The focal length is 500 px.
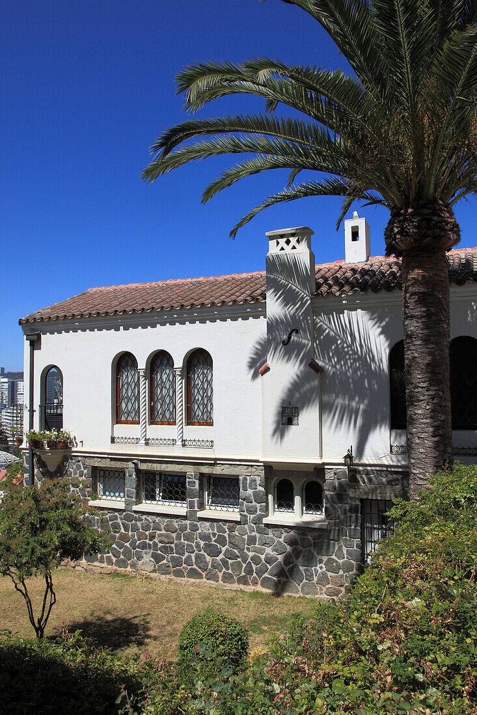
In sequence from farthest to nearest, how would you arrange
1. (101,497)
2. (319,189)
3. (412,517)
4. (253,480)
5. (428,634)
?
1. (101,497)
2. (253,480)
3. (319,189)
4. (412,517)
5. (428,634)

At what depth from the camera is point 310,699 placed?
2869 mm

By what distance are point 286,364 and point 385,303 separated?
2486mm

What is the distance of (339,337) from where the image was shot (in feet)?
35.4

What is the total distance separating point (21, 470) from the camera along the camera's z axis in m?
14.8

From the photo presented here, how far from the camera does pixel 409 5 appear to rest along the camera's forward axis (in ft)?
21.3

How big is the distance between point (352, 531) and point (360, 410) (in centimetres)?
255

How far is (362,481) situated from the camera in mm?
10469

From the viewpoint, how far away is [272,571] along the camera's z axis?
11.3 metres

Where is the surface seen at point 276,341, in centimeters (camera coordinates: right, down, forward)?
(86, -36, 1127)

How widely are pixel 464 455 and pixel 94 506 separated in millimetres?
9424

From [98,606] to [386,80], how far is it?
1168cm

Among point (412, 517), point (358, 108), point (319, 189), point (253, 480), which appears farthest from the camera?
point (253, 480)

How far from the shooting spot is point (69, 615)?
10.7 meters

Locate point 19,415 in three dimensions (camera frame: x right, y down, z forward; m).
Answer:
(-7.34, 1.93, 16.83)

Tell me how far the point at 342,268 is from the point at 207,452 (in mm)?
5517

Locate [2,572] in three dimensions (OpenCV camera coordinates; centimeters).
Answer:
(-390, 357, 832)

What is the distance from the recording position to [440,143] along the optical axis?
715 centimetres

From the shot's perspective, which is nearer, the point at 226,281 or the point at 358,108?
the point at 358,108

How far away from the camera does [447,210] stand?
26.0 ft

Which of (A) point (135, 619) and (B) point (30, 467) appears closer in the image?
(A) point (135, 619)

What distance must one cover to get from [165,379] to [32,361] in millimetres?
4584
